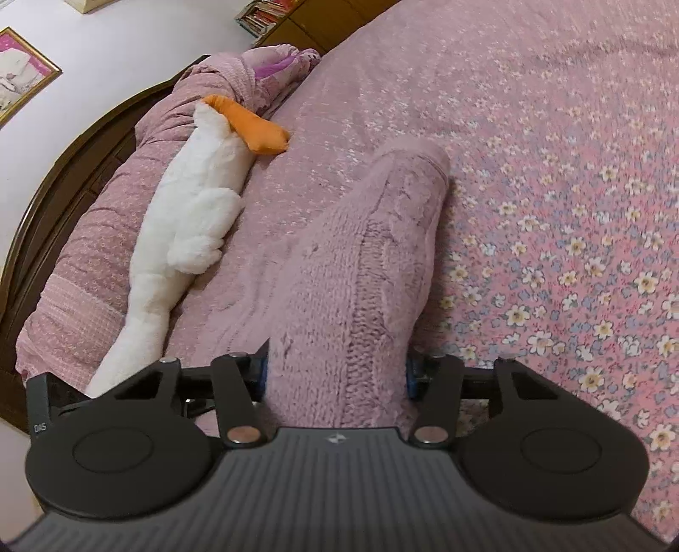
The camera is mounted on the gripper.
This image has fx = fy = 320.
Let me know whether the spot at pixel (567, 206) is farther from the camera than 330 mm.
No
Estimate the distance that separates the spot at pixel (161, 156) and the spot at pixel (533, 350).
950 mm
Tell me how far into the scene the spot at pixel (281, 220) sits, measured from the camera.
438 mm
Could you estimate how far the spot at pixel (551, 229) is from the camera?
144 mm
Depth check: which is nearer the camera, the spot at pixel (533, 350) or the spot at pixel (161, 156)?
The spot at pixel (533, 350)
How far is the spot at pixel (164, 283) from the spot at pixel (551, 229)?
623 mm
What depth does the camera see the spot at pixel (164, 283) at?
555 mm
